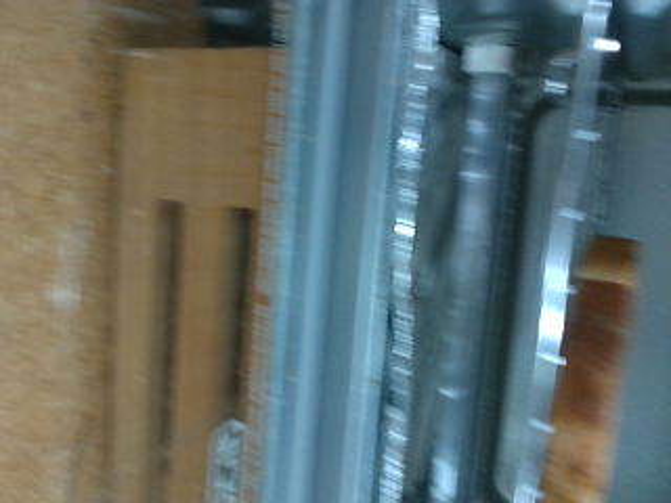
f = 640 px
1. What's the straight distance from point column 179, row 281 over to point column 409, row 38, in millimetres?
96
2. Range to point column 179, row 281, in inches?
7.6
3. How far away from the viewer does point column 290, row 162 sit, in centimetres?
15.7
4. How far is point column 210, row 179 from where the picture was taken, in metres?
0.183
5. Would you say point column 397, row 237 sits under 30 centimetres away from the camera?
Yes.
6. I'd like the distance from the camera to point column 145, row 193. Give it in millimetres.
191
